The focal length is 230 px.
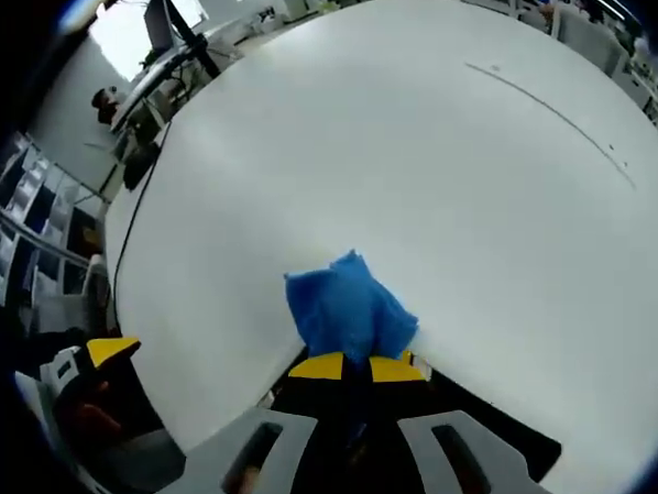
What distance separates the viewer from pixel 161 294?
20.3 cm

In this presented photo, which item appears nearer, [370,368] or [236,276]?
[370,368]

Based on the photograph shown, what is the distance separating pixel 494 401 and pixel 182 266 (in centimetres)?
29.0

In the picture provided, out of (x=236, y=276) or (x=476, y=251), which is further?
(x=236, y=276)

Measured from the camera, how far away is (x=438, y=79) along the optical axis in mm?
201

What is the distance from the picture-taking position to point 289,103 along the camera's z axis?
242mm

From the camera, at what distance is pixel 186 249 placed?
20.9cm

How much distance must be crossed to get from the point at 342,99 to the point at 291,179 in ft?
0.384

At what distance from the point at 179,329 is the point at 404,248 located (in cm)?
21.3

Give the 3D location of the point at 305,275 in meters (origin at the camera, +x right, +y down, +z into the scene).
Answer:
(-0.014, 0.017, 0.136)

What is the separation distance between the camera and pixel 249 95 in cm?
28.4

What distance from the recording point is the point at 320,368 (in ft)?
0.301

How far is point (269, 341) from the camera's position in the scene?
155 millimetres

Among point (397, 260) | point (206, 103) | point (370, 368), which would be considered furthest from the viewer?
point (206, 103)

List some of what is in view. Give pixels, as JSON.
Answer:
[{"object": "dark mirror", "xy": [497, 438]}]

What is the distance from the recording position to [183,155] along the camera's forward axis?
0.912ft

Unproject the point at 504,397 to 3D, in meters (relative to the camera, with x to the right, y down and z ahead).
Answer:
(0.115, 0.102, 0.097)

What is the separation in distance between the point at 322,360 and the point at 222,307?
115 mm
